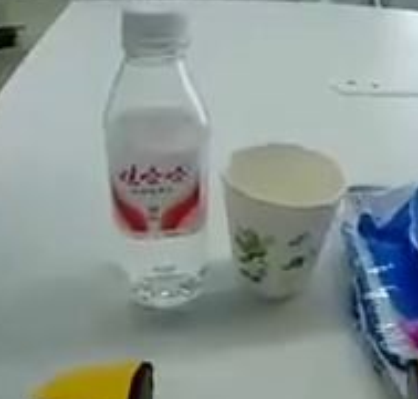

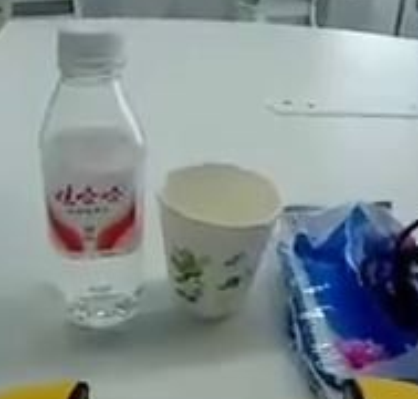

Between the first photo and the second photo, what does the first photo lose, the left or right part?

Right.

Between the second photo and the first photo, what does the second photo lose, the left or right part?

Left.

